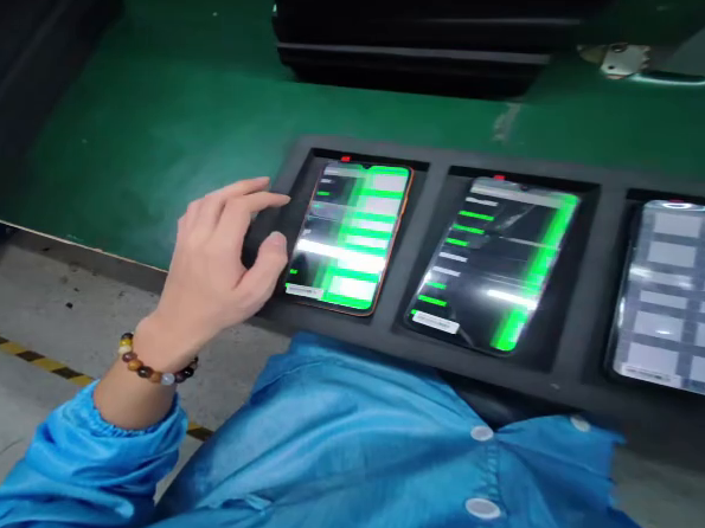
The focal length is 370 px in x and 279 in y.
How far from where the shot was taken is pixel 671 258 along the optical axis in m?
0.312

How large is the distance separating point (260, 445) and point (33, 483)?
0.211m

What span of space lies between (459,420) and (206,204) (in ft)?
1.213

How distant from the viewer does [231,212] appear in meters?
0.237

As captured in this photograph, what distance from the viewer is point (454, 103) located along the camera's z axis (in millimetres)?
375

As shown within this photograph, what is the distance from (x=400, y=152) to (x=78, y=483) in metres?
0.422

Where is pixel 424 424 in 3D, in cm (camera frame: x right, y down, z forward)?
(6.4, 20.4, 40.3)

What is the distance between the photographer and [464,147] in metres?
0.345

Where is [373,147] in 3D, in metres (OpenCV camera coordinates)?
(0.018, -0.139, 0.335)

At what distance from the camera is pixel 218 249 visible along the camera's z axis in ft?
0.777

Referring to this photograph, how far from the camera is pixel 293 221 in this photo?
32.3 cm

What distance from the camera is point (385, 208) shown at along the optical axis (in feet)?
1.040

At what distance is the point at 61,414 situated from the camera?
26.1 cm

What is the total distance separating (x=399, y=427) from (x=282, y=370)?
0.162 meters

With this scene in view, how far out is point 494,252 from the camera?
31.3cm

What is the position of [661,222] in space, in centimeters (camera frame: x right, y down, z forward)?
(21.1, -4.1, 31.7)

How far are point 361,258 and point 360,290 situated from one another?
0.033 meters

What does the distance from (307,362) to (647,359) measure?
319 mm
